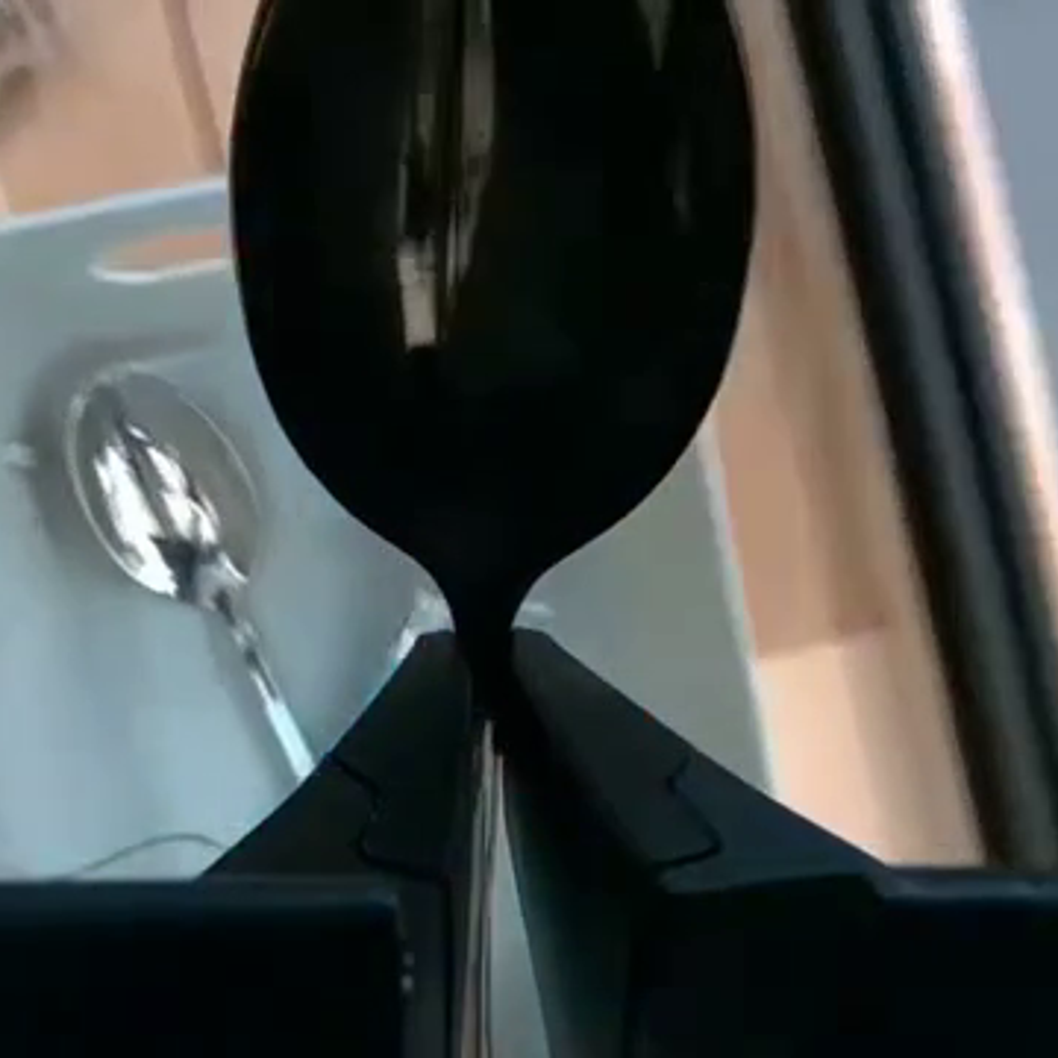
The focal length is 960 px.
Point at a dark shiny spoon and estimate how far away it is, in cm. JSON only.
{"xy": [495, 145], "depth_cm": 8.1}
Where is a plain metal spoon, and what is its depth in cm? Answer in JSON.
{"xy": [168, 504], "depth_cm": 19.9}
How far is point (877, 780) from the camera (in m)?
0.227
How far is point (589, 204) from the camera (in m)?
0.083
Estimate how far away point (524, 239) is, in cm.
8.4
